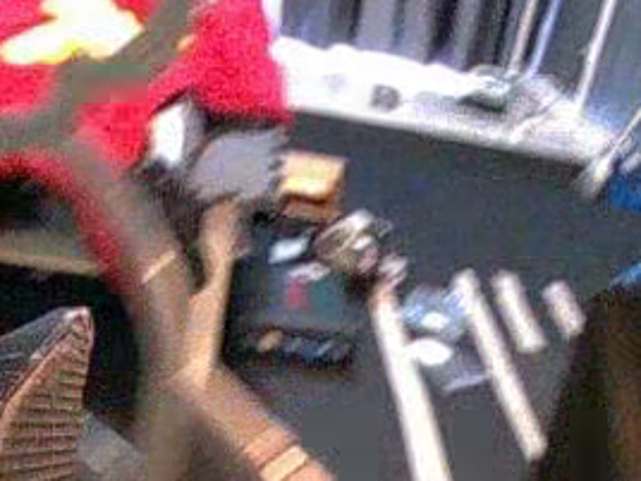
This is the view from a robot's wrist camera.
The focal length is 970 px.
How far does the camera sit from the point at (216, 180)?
1.25 m.
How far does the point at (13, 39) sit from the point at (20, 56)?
0.05 m.
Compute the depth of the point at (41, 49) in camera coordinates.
1.37 m.
